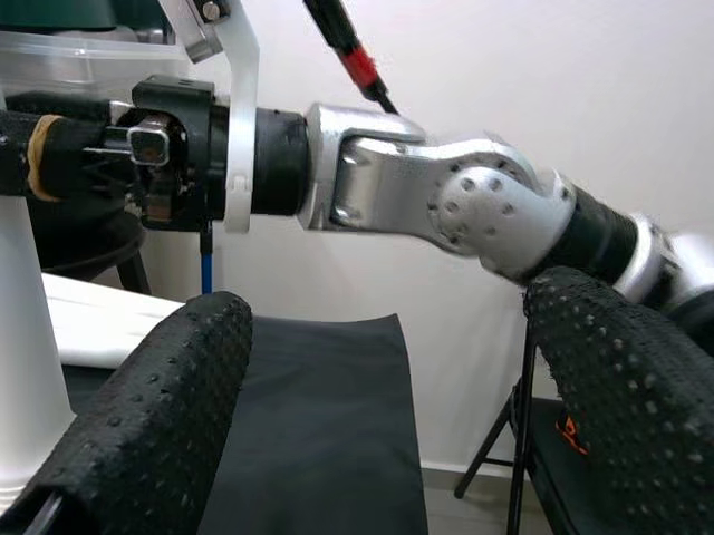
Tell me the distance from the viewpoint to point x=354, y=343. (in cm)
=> Close to 48cm.
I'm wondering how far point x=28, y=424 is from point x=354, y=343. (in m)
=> roughly 0.29m
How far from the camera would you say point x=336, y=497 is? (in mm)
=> 300mm from the camera.
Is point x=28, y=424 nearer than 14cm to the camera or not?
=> no
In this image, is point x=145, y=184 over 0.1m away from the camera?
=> yes
